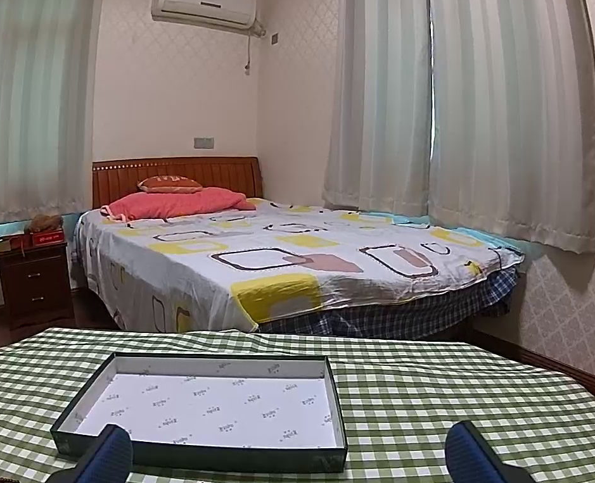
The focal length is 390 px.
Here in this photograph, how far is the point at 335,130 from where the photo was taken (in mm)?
2400

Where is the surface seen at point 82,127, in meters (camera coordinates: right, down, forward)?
(-1.379, -0.819, 2.213)

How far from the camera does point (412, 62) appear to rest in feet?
6.264

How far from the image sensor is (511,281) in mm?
1482

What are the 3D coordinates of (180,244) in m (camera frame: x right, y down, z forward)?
(-0.385, 0.000, 1.255)

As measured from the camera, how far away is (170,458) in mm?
335

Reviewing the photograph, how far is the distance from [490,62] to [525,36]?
0.788 ft

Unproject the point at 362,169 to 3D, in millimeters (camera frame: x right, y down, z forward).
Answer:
(374, -426, 2214)

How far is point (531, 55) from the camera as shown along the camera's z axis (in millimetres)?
1389

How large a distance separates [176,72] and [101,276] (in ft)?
5.891

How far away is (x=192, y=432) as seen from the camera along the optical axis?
40.2 centimetres

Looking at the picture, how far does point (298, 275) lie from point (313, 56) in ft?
7.492

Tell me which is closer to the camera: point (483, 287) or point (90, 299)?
point (483, 287)

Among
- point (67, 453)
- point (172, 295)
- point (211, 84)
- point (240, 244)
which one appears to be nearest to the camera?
point (67, 453)

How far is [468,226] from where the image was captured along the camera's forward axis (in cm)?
176.0

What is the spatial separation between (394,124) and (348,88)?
43.9 centimetres

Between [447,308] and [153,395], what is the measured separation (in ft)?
3.478

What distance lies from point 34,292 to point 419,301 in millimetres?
2083

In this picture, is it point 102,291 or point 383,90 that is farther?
point 383,90

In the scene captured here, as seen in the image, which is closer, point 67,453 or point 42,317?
point 67,453

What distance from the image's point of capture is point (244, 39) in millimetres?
3019

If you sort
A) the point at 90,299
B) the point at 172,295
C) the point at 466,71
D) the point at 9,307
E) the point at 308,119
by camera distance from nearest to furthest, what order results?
the point at 172,295
the point at 466,71
the point at 9,307
the point at 90,299
the point at 308,119

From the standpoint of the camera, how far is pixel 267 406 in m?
0.465
